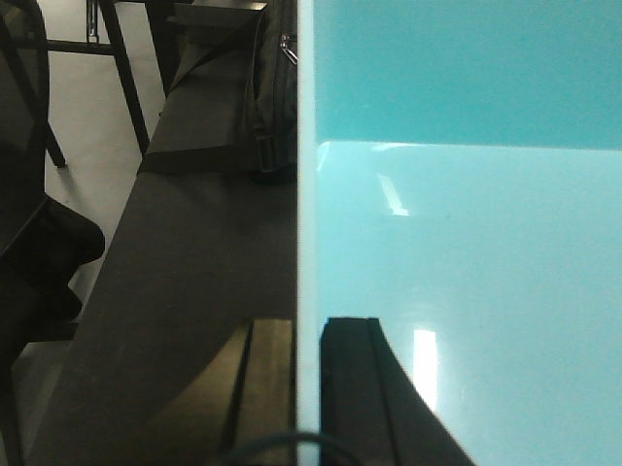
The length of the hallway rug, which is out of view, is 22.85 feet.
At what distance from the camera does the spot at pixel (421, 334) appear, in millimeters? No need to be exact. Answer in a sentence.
The spot at pixel (421, 334) lies at roughly 187 mm from the camera.
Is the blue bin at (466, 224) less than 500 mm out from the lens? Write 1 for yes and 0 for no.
1
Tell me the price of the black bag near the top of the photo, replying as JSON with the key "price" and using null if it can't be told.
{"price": null}
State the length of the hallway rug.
The hallway rug is 22.85 feet long.
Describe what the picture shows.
A gripper is held over the edge of a light blue container on a dark surface, with a black bag behind it and a chair to the left.
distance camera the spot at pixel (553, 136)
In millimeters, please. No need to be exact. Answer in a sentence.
The spot at pixel (553, 136) is at a depth of 226 mm.
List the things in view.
Light blue bin, black bag, dark table, gripper fingers, chair, floor
